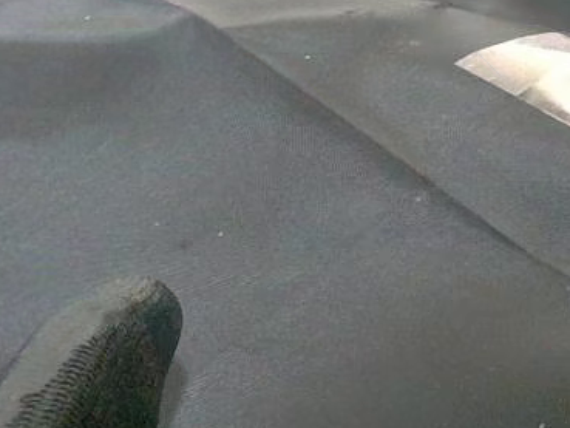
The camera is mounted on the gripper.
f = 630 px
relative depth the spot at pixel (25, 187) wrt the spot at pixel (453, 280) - 2 inches
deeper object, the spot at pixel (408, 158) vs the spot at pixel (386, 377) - the spot at pixel (408, 158)
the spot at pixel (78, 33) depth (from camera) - 10 inches
